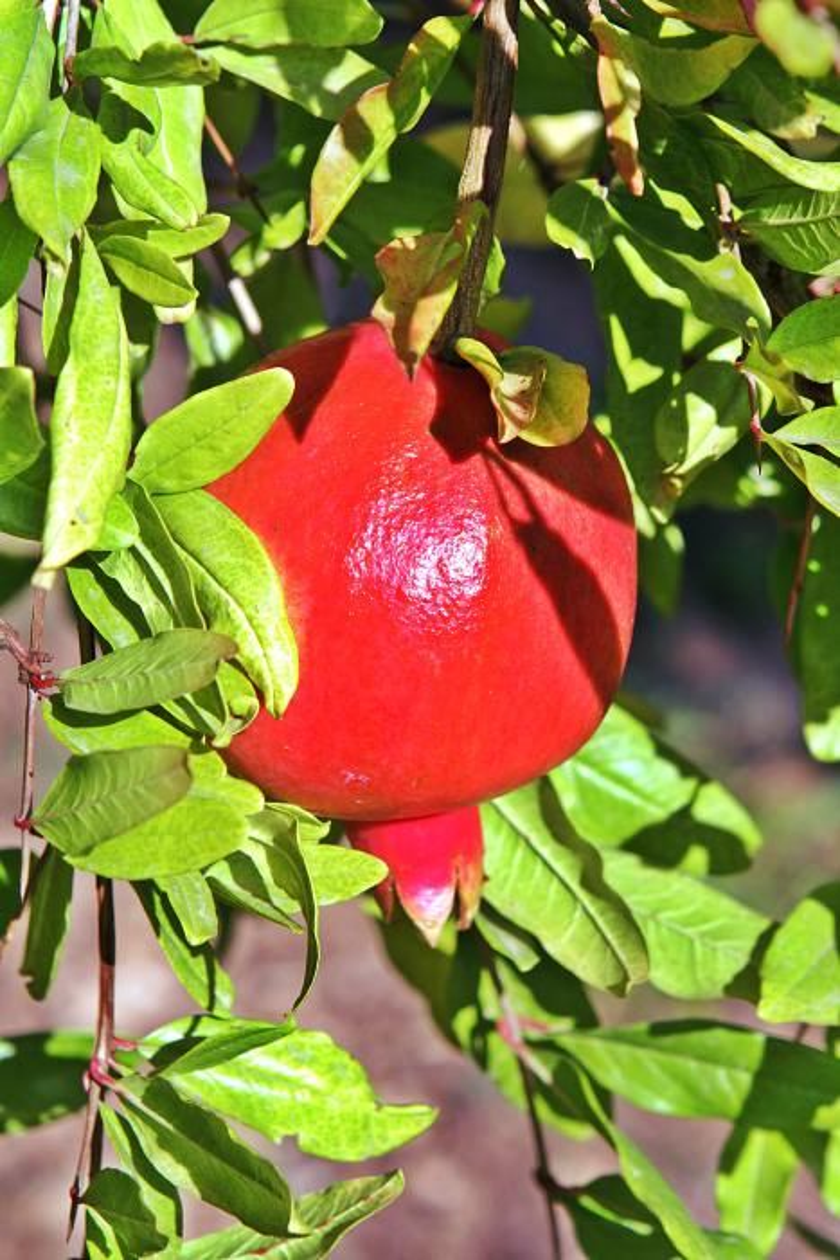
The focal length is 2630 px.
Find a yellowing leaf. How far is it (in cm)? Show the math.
Position in the image: (380, 121)
Endpoints: (310, 243), (455, 18)
Size in the image = √((455 - 310)² + (243 - 18)²) = 268 px
Actual size ≈ 4.8 cm
Depth = focal length × actual size / size in the image = 2630 × 4.8 / 268 = 47.1 cm
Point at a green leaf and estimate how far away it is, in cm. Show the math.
Position in the image: (87, 420)
Endpoints: (51, 582), (90, 243)
Size in the image = √((90 - 51)² + (582 - 243)²) = 341 px
Actual size ≈ 5.8 cm
Depth = focal length × actual size / size in the image = 2630 × 5.8 / 341 = 44.7 cm
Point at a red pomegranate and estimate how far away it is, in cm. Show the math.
Position in the image: (430, 587)
Endpoints: (376, 324), (455, 807)
Size in the image = √((455 - 376)² + (807 - 324)²) = 489 px
Actual size ≈ 8.9 cm
Depth = focal length × actual size / size in the image = 2630 × 8.9 / 489 = 47.9 cm
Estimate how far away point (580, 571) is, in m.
0.490
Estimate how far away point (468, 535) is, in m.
0.475
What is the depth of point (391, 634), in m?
0.473
